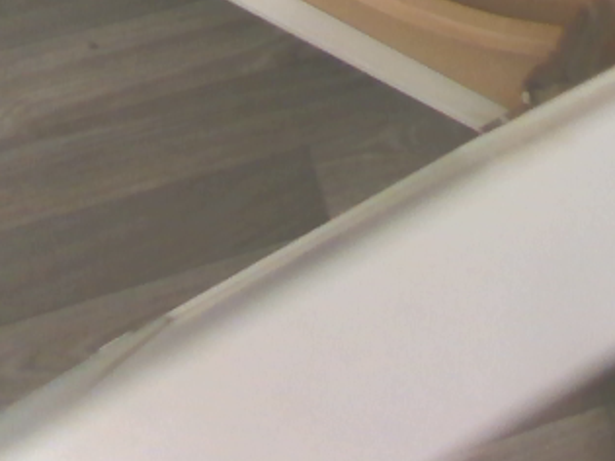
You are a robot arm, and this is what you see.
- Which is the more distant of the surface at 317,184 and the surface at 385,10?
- Probably the surface at 317,184.
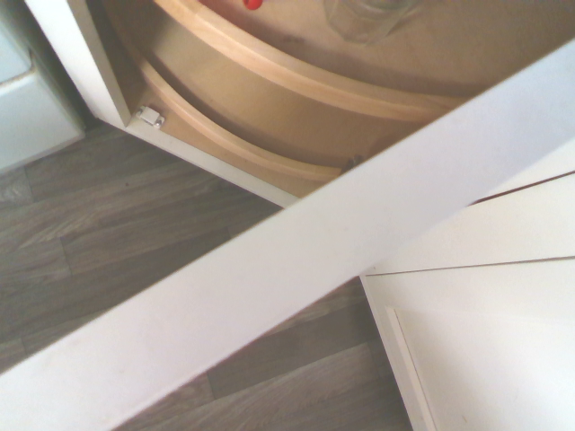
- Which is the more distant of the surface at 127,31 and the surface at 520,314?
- Probably the surface at 127,31.
